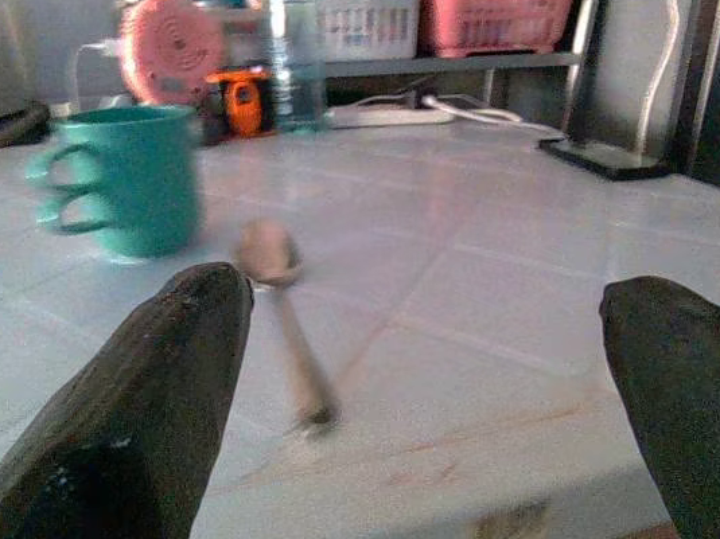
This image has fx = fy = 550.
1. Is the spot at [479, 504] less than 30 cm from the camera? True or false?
true
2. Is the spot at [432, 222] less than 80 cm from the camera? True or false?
true
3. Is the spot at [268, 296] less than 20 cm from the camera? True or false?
false
